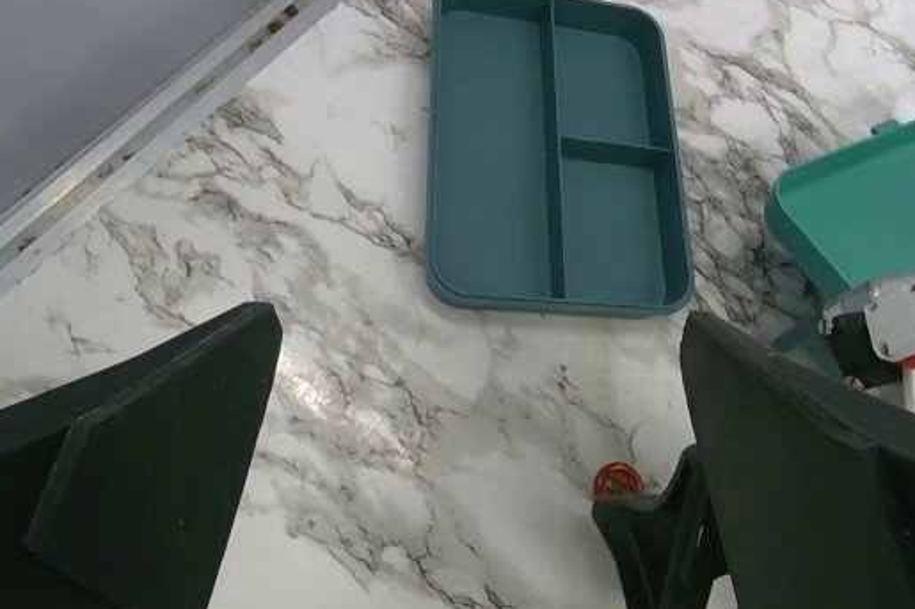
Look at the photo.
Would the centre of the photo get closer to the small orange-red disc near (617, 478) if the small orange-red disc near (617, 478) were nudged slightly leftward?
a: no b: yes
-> b: yes
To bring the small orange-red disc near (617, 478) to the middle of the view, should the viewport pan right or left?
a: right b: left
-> a: right
